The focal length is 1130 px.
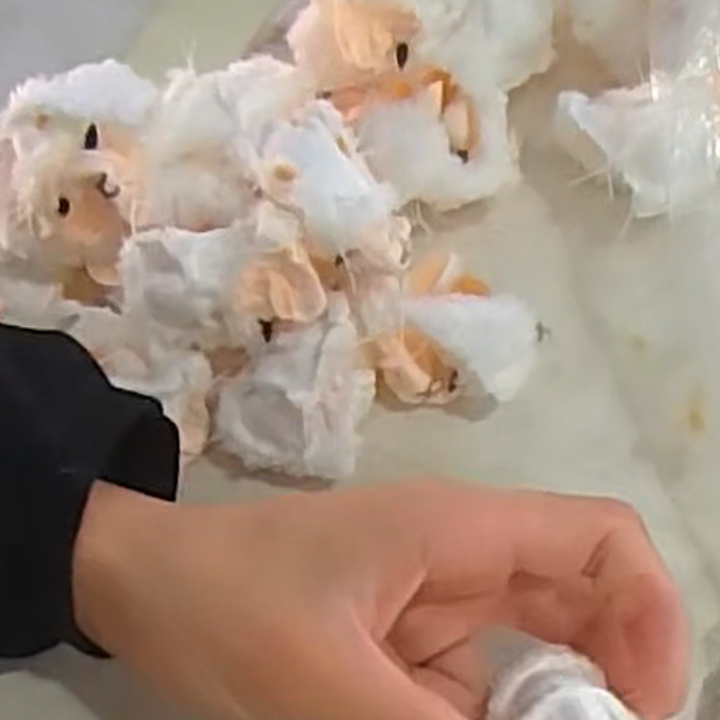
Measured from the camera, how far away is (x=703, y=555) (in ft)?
1.137

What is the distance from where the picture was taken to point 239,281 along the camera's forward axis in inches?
13.38

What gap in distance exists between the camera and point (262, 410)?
1.160 feet

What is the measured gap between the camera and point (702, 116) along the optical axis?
0.369 meters

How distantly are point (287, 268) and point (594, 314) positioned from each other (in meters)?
0.118

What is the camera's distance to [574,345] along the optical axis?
1.282 ft

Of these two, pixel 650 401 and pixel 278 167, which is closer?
pixel 278 167

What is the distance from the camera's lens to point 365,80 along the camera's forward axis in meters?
0.407

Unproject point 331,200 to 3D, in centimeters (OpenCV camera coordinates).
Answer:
(-0.8, -4.7, 33.7)

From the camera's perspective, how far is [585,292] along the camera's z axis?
0.401m

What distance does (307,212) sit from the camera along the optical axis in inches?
13.33

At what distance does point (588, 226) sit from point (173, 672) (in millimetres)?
230

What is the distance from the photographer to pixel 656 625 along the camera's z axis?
0.866 ft

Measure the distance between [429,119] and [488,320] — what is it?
87 mm

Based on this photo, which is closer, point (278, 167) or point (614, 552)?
point (614, 552)

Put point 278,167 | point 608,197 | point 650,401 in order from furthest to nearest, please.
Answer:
point 608,197, point 650,401, point 278,167

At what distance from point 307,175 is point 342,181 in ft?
0.035

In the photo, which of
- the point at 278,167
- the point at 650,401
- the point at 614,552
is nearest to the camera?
the point at 614,552

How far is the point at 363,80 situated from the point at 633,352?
13.5cm

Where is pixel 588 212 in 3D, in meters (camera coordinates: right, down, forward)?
(0.084, -0.054, 0.418)

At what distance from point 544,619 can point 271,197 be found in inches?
5.76

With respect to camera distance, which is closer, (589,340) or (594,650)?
(594,650)

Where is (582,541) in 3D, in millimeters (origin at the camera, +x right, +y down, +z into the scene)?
(54, 44, 270)
